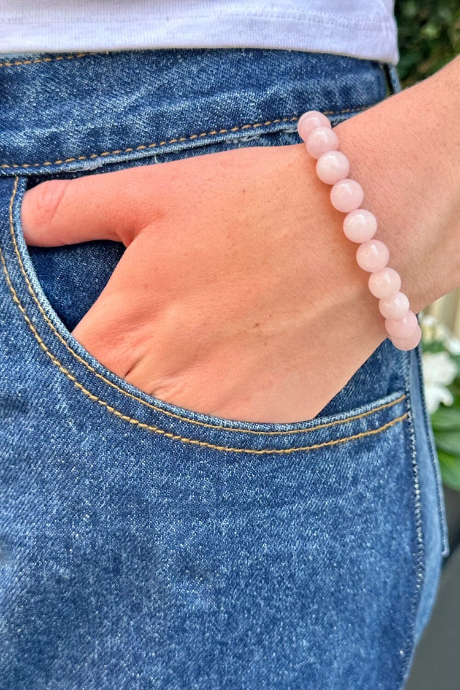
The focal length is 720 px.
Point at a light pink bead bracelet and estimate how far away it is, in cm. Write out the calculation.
Position in the image: (359, 228)
Opposite edges: (310, 110), (411, 348)
Size in pixels = sqrt((411 - 310)^2 + (348 - 110)^2) = 259 px
True size ≈ 6.4 cm
Depth = focal length * true size / size in pixels = 720 * 6.4 / 259 = 17.8 cm
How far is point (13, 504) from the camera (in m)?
0.186
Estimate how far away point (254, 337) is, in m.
0.188
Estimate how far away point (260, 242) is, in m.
0.182
